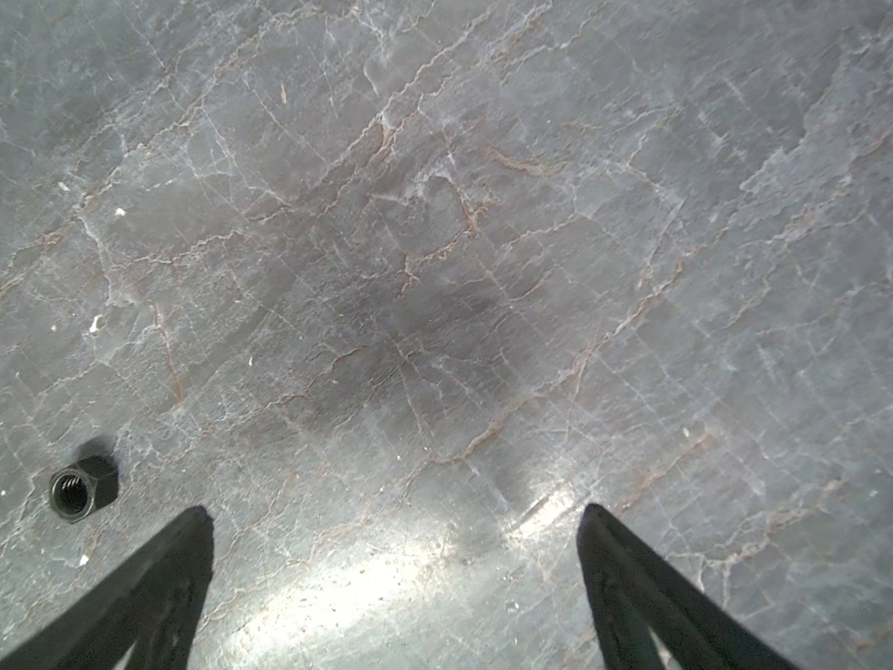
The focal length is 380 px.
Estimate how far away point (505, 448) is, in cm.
14.7
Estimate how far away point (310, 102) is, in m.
0.158
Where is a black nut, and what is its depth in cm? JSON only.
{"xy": [83, 488], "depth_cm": 16.0}
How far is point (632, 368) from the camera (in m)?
0.143
